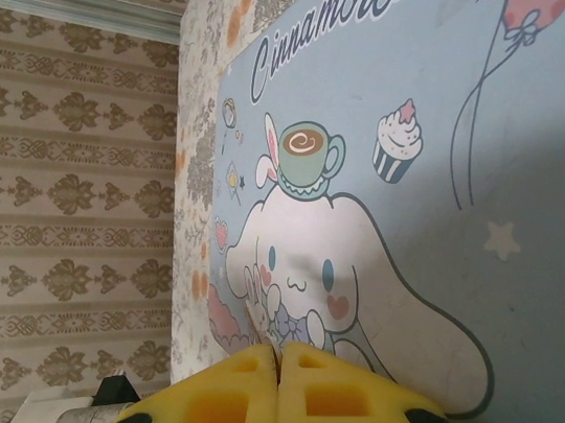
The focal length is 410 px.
**Question:** How far does the point at x=81, y=286 lie from the point of view of this shot?
[1] 0.400 m
[2] 0.665 m
**Answer:** 2

**Question:** For this image, is the point at x=287, y=192 less than 0.26 m away from the camera?
[1] Yes
[2] No
**Answer:** 1

**Question:** Can you estimate how far the point at x=203, y=212 is from the point at x=299, y=197?
[1] 0.385 m
[2] 0.274 m
**Answer:** 1

**Question:** Find the distance between the point at x=203, y=212 and the camera.
[1] 0.301 m
[2] 0.819 m
[3] 0.496 m
[4] 1.351 m
**Answer:** 3

**Question:** Estimate the distance from the camera to the point at x=299, y=197.
[1] 0.215 m
[2] 0.125 m
**Answer:** 2

